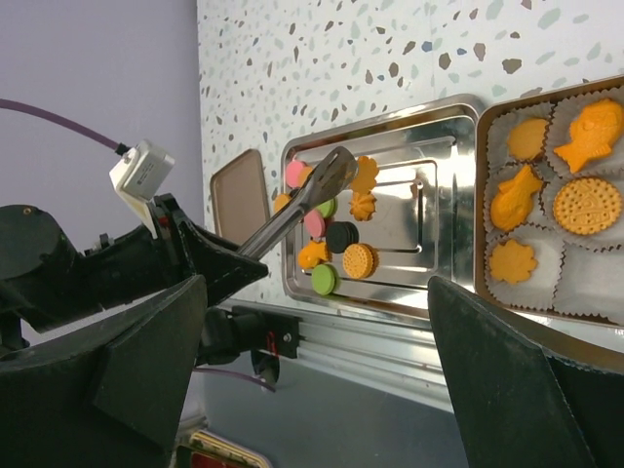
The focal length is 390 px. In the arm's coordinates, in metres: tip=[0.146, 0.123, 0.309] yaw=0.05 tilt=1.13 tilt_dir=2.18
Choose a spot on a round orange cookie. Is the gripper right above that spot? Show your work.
Round orange cookie: pixel (588, 204)
Where the gripper would land: (559, 259)
Error right in the picture ≈ 0.024 m
Error up in the picture ≈ 0.048 m
Picture right, in the arm's axes = (cos(yaw), sin(yaw)) = (cos(0.05), sin(0.05)) = (0.999, 0.050)
Picture up, in the arm's axes = (-sin(yaw), cos(yaw)) = (-0.050, 0.999)
Move = error right * picture right + error up * picture up = 0.024 * (0.999, 0.050) + 0.048 * (-0.050, 0.999) = (0.022, 0.049) m
New position = tip + move = (0.146, 0.123) + (0.022, 0.049) = (0.168, 0.172) m
Length of the move = sqrt(0.022^2 + 0.049^2) = 0.054 m
Lined up (within 0.02 m)? 0.054 >= 0.02, so no
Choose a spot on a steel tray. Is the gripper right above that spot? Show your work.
Steel tray: pixel (421, 145)
Where the gripper would land: (559, 259)
Error right in the picture ≈ -0.148 m
Error up in the picture ≈ 0.130 m
Picture right, in the arm's axes = (cos(yaw), sin(yaw)) = (cos(0.05), sin(0.05)) = (0.999, 0.050)
Picture up, in the arm's axes = (-sin(yaw), cos(yaw)) = (-0.050, 0.999)
Move = error right * picture right + error up * picture up = -0.148 * (0.999, 0.050) + 0.130 * (-0.050, 0.999) = (-0.154, 0.122) m
New position = tip + move = (0.146, 0.123) + (-0.154, 0.122) = (-0.008, 0.245) m
Length of the move = sqrt((-0.154)^2 + 0.122^2) = 0.196 m
Lined up (within 0.02 m)? 0.196 >= 0.02, so no
